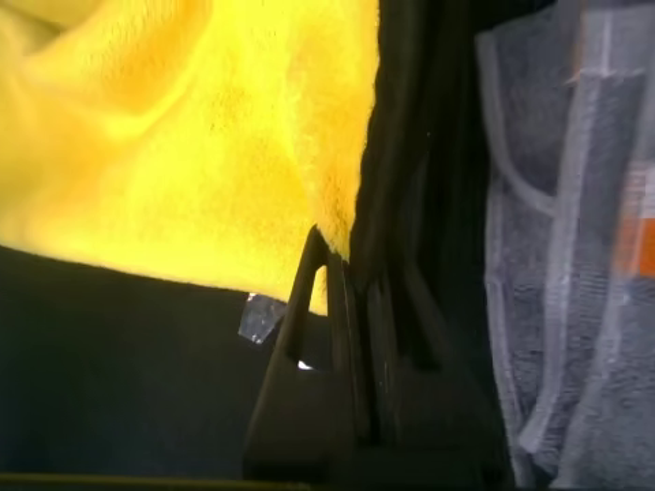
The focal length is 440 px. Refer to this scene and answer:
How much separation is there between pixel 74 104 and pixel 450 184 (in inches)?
6.48

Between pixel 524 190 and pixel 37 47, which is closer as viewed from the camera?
pixel 524 190

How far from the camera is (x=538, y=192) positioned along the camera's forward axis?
0.151 meters

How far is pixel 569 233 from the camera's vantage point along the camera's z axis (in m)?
0.146

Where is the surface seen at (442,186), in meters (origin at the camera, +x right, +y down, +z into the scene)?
(0.044, -0.023, 0.172)

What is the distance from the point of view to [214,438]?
0.245 metres

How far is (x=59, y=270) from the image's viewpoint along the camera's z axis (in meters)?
0.258

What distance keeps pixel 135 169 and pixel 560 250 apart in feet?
0.535

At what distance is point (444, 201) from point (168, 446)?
21.2 centimetres

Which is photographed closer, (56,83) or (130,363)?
(56,83)

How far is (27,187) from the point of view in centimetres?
20.7

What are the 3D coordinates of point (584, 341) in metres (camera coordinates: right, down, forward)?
(0.083, 0.031, 0.145)

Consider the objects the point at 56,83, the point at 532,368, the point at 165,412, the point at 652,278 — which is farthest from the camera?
the point at 165,412

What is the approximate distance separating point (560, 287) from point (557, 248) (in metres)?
0.013

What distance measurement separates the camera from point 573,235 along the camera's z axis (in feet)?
0.476

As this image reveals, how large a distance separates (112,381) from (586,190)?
263 millimetres

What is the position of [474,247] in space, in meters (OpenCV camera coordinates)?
(0.058, 0.001, 0.176)

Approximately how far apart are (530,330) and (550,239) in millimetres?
35

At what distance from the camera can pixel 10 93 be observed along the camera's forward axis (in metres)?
0.207

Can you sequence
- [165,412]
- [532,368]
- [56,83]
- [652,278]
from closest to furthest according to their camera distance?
[652,278], [532,368], [56,83], [165,412]

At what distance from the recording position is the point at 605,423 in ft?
0.465

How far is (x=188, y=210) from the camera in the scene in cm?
17.2

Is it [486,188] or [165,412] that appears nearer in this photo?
[486,188]
